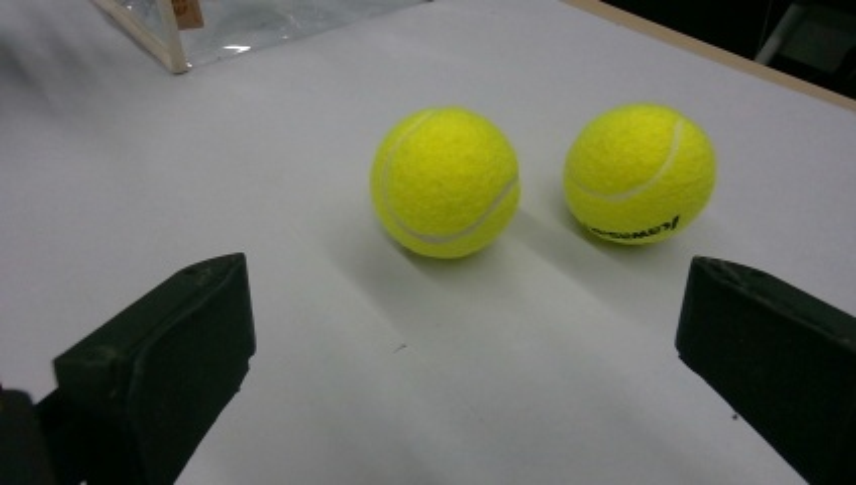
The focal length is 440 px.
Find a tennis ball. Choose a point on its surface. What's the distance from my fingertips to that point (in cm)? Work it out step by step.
Where the fingertips would meet: at (461, 267), depth ≈ 11.2 cm
Tennis ball: at (445, 168), depth ≈ 16.6 cm
Ahead = object depth - fingertip depth = 16.6 - 11.2 = 5.4 cm
Right of the fingertips ≈ -0.2 cm
Down from the fingertips ≈ -3.4 cm
Distance = √(ahead² + right² + down²) = √(5.4² + (-0.2)² + (-3.4)²) = 6.4 cm
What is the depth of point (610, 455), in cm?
15.8
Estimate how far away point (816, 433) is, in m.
0.066
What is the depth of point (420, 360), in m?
0.178
